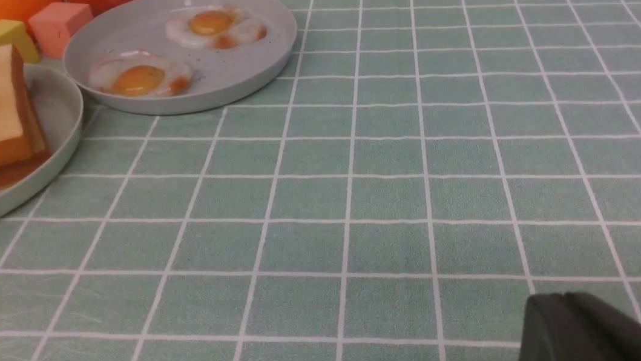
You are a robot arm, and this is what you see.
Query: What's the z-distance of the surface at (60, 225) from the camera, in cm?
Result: 34.4 centimeters
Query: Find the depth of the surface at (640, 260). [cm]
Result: 28.2 centimeters
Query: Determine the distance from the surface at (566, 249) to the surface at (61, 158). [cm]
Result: 31.8 centimeters
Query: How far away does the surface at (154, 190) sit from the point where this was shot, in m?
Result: 0.361 meters
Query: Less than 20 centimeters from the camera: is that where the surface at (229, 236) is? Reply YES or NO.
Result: NO
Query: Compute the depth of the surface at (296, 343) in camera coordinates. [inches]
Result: 10.5 inches
